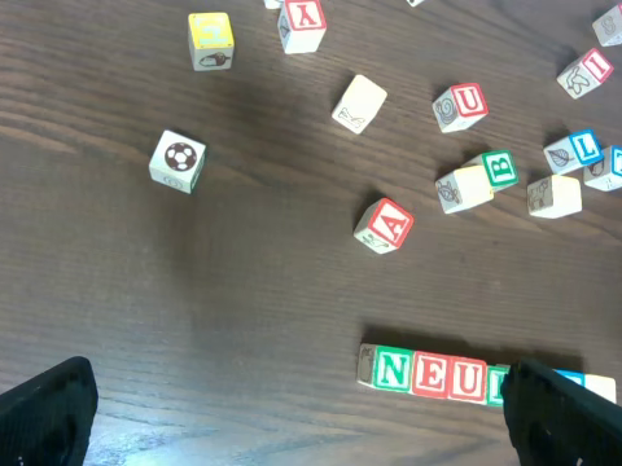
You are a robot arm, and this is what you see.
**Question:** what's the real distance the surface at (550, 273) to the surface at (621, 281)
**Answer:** 3.2 inches.

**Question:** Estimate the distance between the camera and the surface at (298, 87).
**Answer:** 14.1 inches.

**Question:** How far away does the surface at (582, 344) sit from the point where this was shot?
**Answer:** 15.0 inches.

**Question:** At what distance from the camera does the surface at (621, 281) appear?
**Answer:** 16.1 inches.

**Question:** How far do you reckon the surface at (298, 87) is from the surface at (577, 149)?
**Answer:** 10.1 inches.

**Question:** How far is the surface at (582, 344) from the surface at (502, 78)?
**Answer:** 10.3 inches.

